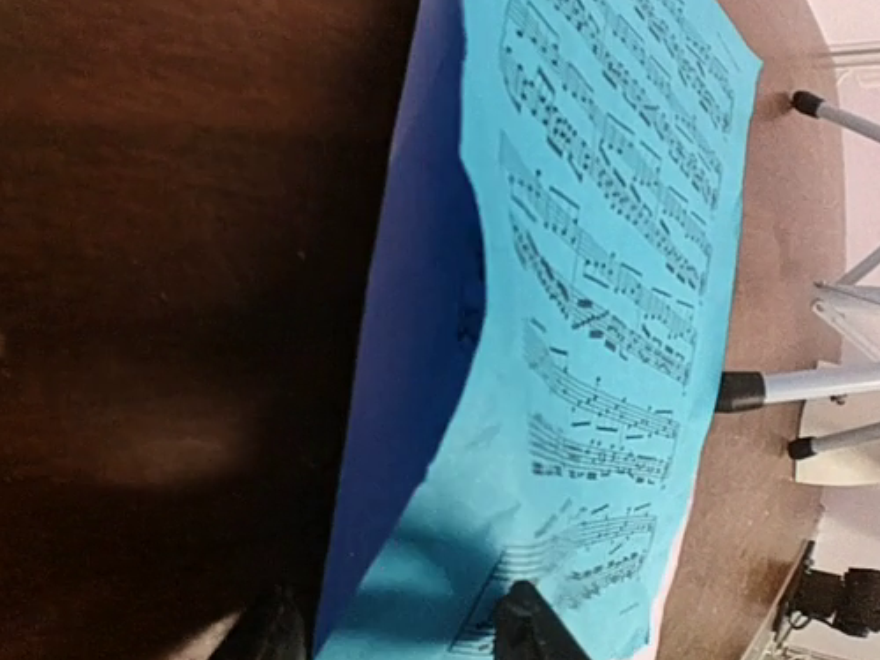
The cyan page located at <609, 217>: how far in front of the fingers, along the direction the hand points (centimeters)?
About 10.3 cm.
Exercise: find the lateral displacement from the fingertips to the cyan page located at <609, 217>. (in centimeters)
Right: 6.2 cm.
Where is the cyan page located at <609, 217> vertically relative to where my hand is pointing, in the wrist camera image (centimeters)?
Up: 4.0 cm.
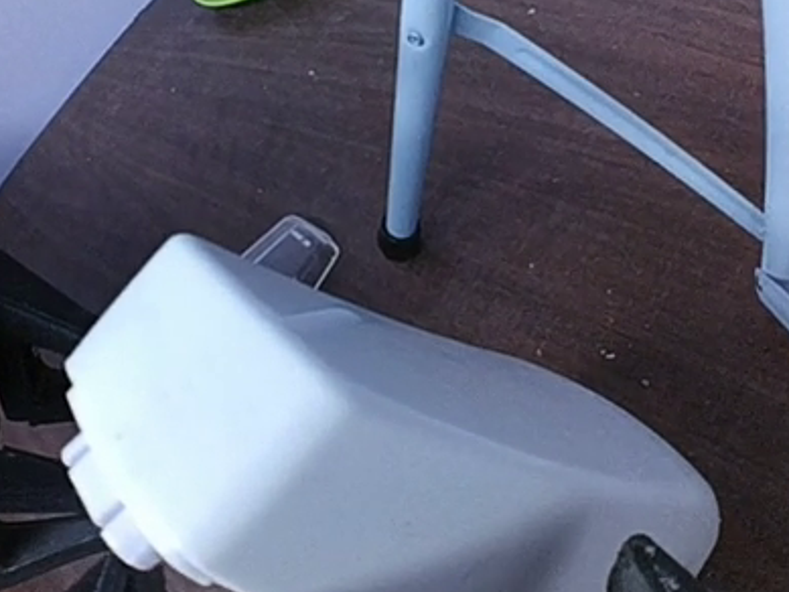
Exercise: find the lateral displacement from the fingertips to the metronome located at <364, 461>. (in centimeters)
Left: 0.2 cm.
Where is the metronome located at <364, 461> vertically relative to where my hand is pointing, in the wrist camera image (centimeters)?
Up: 3.7 cm.
